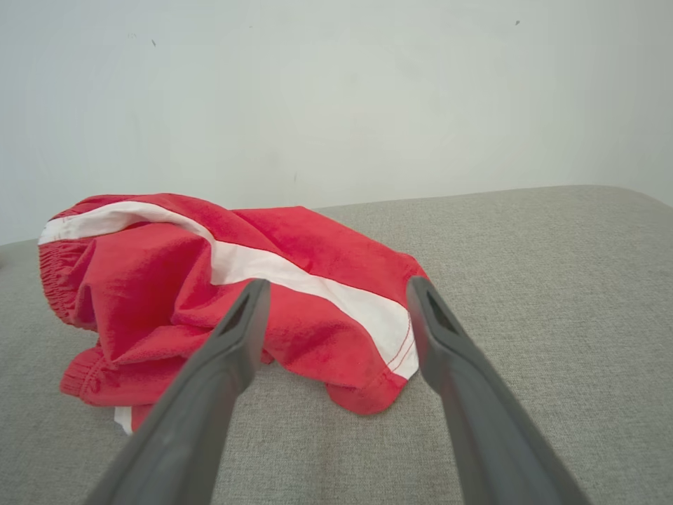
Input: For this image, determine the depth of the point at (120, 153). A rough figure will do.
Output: 0.67 m
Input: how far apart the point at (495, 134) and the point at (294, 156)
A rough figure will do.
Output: 0.35 m
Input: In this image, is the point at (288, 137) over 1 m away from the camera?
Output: No
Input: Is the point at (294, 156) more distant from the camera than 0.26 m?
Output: Yes
